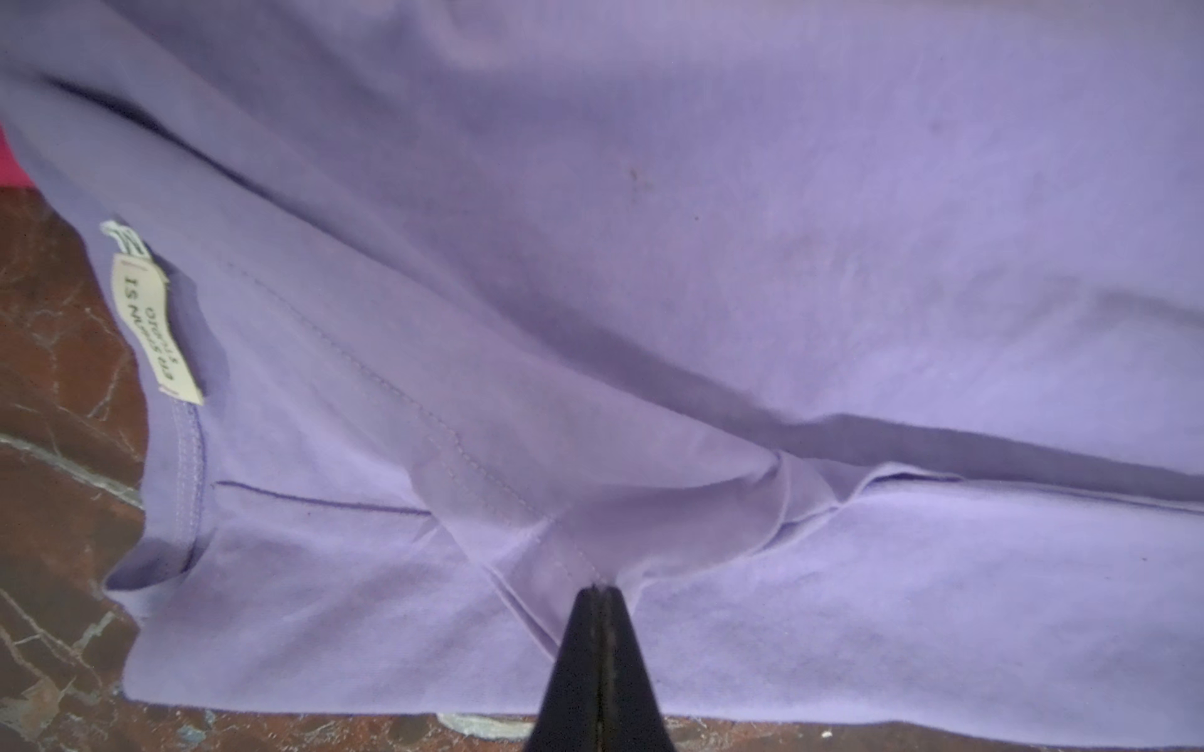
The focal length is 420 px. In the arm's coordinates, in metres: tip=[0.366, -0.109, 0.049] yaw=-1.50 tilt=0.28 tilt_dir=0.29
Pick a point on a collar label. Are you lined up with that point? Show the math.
Collar label: pixel (155, 327)
Spot straight below the gripper: (602, 531)
Offset right in the image ≈ -0.122 m
Offset up in the image ≈ 0.057 m
Image right, in the arm's axes = (cos(yaw), sin(yaw)) = (cos(-1.50), sin(-1.50)) = (0.071, -0.997)
Image up, in the arm's axes = (-sin(yaw), cos(yaw)) = (0.997, 0.071)
Move = offset right * image right + offset up * image up = -0.122 * (0.071, -0.997) + 0.057 * (0.997, 0.071) = (0.048, 0.126) m
Goal = tip + move = (0.366, -0.109) + (0.048, 0.126) = (0.414, 0.017) m
Length of the move = sqrt(0.048^2 + 0.126^2) = 0.135 m
Lined up (within 0.02 m)? 0.135 >= 0.02, so no
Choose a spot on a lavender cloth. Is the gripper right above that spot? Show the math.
Lavender cloth: pixel (716, 261)
Spot straight below the gripper: (602, 531)
Offset right in the image ≈ 0.030 m
Offset up in the image ≈ 0.074 m
Image right, in the arm's axes = (cos(yaw), sin(yaw)) = (cos(-1.50), sin(-1.50)) = (0.071, -0.997)
Image up, in the arm's axes = (-sin(yaw), cos(yaw)) = (0.997, 0.071)
Move = offset right * image right + offset up * image up = 0.030 * (0.071, -0.997) + 0.074 * (0.997, 0.071) = (0.076, -0.025) m
Goal = tip + move = (0.366, -0.109) + (0.076, -0.025) = (0.442, -0.134) m
Length of the move = sqrt(0.076^2 + (-0.025)^2) = 0.080 m
Lined up (within 0.02 m)? 0.080 >= 0.02, so no
